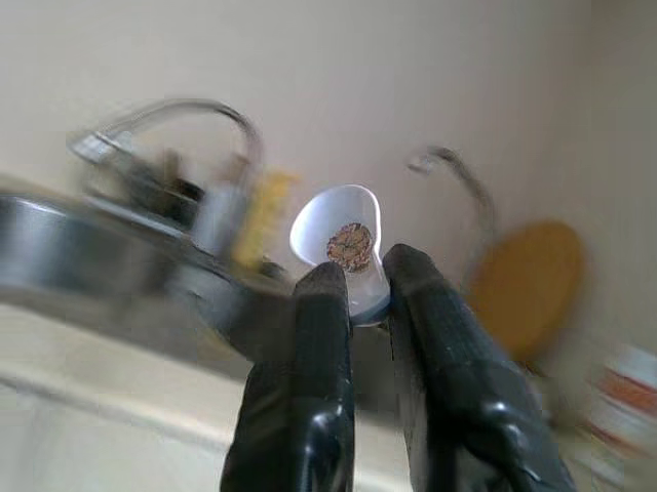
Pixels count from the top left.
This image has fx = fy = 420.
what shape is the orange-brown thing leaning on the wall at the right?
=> it's round, like a flat disc.
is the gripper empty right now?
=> no, it's holding a white scoop-like thing.
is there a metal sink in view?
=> yes, there's a metal sink on the left side.
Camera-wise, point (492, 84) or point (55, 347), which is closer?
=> point (55, 347)
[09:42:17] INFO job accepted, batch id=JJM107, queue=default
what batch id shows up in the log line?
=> it's JJM107
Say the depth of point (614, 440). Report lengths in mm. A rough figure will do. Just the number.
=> 447
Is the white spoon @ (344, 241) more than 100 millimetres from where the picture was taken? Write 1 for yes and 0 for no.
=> 1
